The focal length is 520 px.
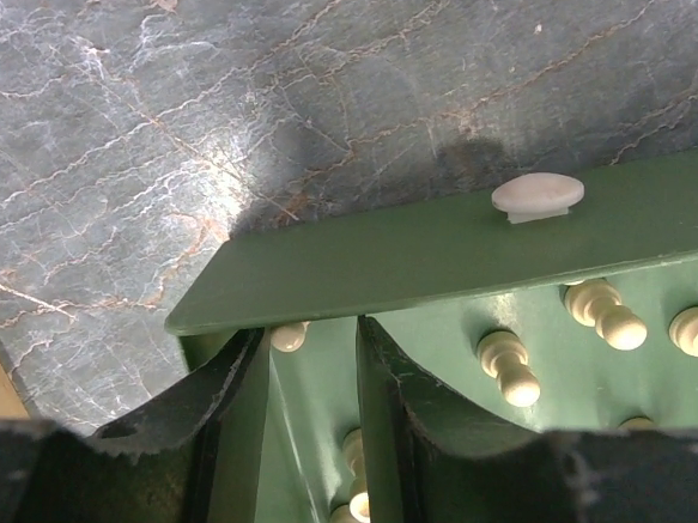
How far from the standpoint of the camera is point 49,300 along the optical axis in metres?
0.178

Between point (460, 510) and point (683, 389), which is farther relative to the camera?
point (683, 389)

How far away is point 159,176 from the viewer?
16.4cm

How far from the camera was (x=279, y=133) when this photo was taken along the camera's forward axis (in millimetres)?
160

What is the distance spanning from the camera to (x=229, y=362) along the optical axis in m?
0.103

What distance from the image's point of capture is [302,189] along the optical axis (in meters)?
0.167

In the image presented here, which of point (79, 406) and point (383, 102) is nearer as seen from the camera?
point (383, 102)

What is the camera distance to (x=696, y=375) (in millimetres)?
191

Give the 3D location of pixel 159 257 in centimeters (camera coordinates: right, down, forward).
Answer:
(-6.5, -0.1, 17.4)

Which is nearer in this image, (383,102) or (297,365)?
(383,102)

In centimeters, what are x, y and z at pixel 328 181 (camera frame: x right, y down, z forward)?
(-0.7, -2.6, 16.6)

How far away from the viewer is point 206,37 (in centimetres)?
15.0

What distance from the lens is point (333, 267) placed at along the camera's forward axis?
0.424 feet

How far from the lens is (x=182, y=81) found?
6.07 inches

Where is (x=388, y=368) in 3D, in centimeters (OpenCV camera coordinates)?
(0.7, 2.1, 10.1)

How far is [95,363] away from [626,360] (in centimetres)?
19.3

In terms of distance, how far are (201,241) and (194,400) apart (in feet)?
0.313

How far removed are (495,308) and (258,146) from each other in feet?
0.314

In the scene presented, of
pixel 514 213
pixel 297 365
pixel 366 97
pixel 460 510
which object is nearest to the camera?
pixel 460 510

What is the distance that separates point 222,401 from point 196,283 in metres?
0.060

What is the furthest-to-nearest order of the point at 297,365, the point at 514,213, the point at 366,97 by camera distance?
the point at 297,365
the point at 366,97
the point at 514,213

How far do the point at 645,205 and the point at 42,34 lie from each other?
0.568ft

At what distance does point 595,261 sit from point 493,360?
0.254ft
